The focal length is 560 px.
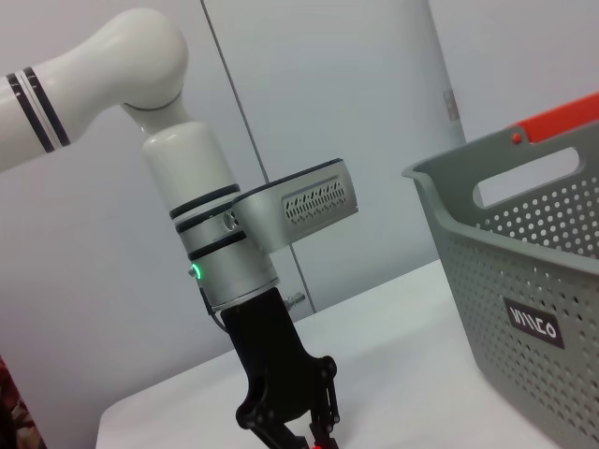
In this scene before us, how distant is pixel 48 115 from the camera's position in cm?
40.9

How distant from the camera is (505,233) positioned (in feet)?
1.753

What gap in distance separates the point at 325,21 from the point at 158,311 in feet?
1.507

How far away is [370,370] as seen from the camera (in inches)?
23.18

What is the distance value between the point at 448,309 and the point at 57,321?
510 millimetres

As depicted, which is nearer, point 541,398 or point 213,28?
point 541,398

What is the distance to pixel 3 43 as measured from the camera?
2.287 ft

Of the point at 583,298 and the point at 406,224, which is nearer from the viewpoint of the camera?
the point at 583,298

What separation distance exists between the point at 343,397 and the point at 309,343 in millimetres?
154

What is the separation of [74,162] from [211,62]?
0.728ft

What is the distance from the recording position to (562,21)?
1.923ft

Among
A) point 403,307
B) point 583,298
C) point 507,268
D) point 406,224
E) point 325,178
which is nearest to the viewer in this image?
point 583,298

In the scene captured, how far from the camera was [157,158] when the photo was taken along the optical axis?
43.1 centimetres

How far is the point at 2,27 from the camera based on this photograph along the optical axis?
693 mm

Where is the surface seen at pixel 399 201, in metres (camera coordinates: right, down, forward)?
(0.141, -0.037, 0.847)

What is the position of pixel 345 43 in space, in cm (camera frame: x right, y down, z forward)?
(5.6, -25.2, 78.2)

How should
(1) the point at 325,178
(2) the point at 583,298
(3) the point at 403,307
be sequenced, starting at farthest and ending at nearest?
1. (3) the point at 403,307
2. (1) the point at 325,178
3. (2) the point at 583,298

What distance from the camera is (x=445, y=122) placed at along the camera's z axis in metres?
0.825

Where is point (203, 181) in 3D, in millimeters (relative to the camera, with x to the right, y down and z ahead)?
(-77, -35, 432)

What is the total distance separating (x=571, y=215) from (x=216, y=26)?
49.4 cm

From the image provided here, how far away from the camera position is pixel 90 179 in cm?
74.5

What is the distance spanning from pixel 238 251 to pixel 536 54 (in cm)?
42.1

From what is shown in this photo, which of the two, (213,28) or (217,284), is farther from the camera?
(213,28)
